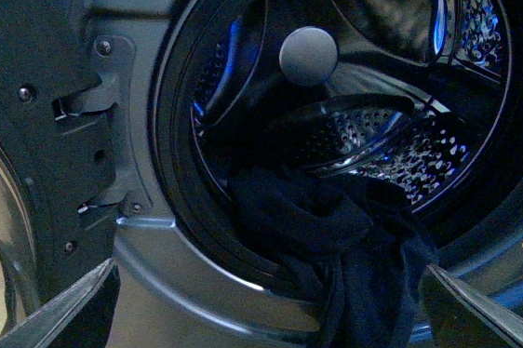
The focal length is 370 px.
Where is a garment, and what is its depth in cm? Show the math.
Pixel: (346, 234)
Opposite edges: (303, 294), (424, 227)
Size in pixels = √((424 - 303)² + (294 - 227)²) = 138 px
Physical size ≈ 15.3 cm
Distance = focal length · physical size / size in pixels = 370 · 15.3 / 138 = 41.0 cm
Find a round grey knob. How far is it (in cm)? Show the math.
Pixel: (309, 55)
Opposite edges: (279, 56), (338, 56)
Size in pixels = 338 - 279 = 59 px
Physical size ≈ 11.0 cm
Distance = focal length · physical size / size in pixels = 370 · 11.0 / 59 = 69.0 cm
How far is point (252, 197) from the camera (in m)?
0.425
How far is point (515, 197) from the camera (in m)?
0.369
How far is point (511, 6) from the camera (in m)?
0.327
